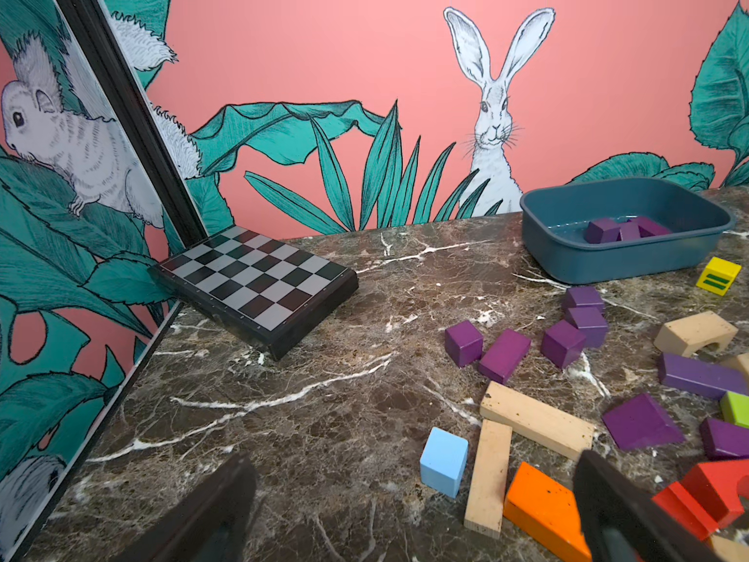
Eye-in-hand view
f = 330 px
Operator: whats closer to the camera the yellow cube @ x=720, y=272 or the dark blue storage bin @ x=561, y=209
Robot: the yellow cube
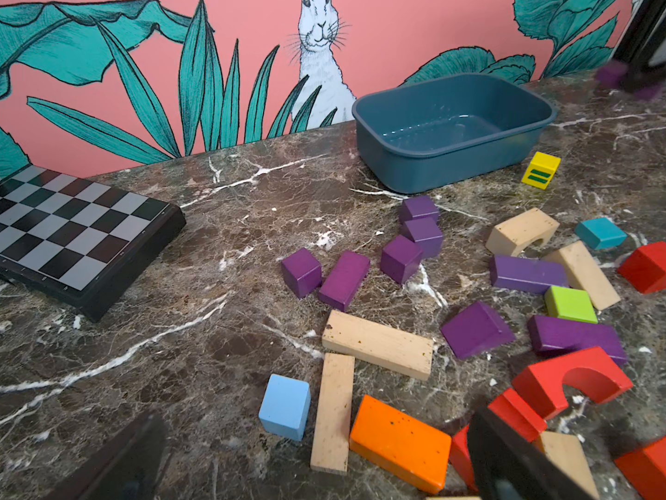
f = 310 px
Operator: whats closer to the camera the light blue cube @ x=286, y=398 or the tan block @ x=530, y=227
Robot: the light blue cube
